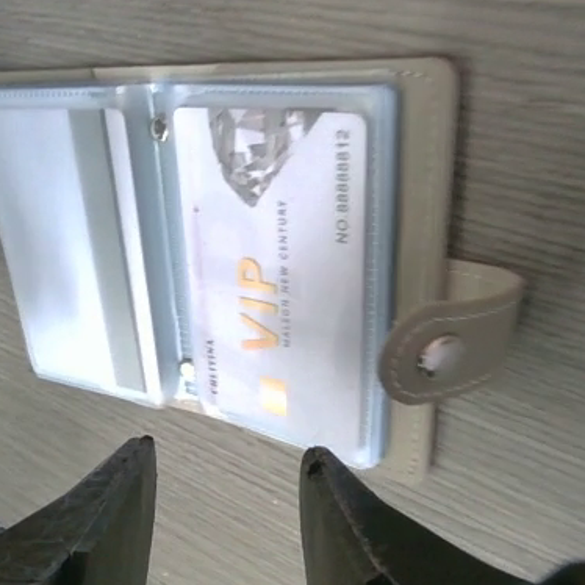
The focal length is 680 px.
The estimate for the length of the white credit card at (272, 161) is 88 mm.
